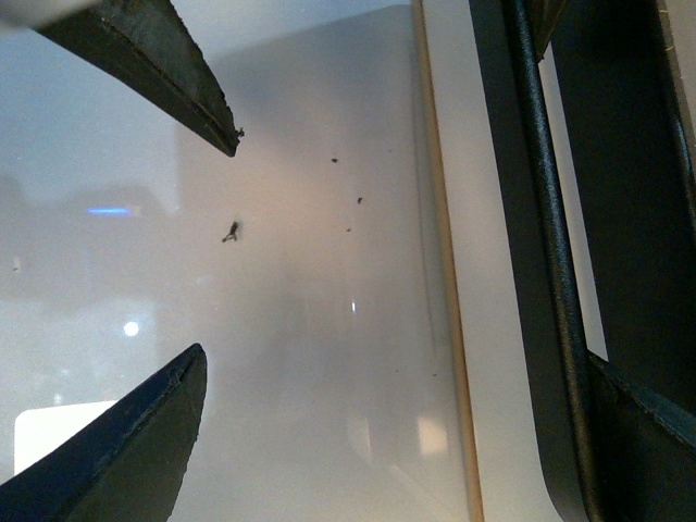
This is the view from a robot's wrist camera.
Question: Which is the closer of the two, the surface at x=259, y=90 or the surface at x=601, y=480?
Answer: That's the surface at x=601, y=480.

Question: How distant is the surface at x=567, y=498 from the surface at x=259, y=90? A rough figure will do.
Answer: approx 24 centimetres

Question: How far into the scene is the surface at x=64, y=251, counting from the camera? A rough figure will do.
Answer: Maybe 21 centimetres.

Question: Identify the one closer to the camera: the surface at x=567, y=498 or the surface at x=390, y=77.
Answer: The surface at x=567, y=498.

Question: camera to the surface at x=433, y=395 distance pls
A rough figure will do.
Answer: It's about 25 centimetres away.

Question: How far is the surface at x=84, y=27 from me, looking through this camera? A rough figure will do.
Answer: I'd estimate 8 centimetres.

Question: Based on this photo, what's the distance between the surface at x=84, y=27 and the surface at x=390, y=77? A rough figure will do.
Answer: Estimated: 22 centimetres.

